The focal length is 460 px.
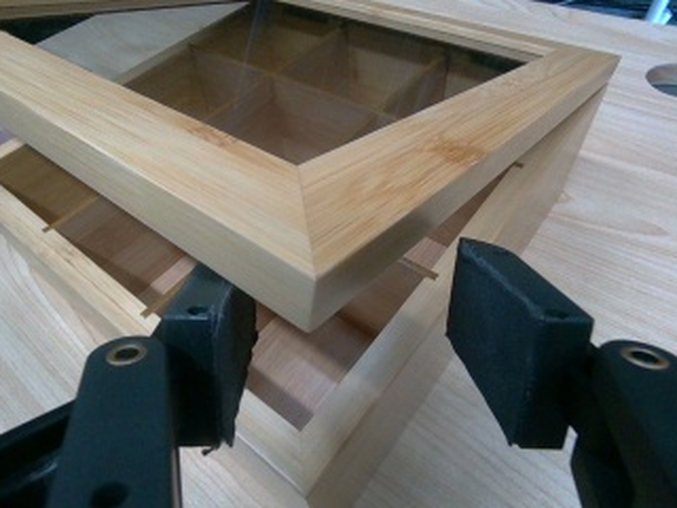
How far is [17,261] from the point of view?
27.3 cm

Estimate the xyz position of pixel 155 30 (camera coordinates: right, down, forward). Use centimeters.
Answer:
(-19.2, -23.4, 46.7)

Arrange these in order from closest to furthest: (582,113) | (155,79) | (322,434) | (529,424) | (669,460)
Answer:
(669,460) → (529,424) → (322,434) → (582,113) → (155,79)

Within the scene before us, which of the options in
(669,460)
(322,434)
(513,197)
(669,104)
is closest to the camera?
(669,460)

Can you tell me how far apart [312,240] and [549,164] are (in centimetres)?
16.1

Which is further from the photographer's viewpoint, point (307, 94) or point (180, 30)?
point (180, 30)

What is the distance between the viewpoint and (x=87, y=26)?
0.49m

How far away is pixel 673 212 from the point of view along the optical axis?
0.27 metres

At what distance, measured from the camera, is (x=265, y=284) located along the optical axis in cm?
7.8

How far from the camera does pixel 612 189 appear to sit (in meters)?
0.28

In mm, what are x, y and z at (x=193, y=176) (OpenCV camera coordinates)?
(-28, -15, 88)

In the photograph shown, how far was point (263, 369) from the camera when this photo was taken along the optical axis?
213mm

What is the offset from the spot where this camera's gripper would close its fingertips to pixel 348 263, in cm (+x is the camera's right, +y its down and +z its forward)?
(0.0, -0.5, -3.7)

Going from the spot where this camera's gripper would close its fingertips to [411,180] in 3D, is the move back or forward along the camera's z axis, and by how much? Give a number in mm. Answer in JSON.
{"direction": "back", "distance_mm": 17}

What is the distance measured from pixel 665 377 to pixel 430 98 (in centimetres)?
22.1

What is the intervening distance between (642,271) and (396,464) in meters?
0.16

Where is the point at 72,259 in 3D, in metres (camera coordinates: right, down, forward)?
(-0.103, 0.002, 0.172)

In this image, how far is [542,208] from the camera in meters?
0.24

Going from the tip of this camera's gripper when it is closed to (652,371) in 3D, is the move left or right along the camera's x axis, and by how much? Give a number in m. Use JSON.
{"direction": "right", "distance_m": 0.042}

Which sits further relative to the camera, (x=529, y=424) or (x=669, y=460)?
(x=529, y=424)

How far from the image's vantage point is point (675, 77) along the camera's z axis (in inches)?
14.75

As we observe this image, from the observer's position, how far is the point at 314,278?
0.07 m

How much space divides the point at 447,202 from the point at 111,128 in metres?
0.08

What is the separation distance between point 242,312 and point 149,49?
0.45 m

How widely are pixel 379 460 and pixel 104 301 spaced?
0.392 ft

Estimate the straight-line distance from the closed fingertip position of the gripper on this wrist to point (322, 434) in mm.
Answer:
45

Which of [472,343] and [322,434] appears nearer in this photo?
[472,343]
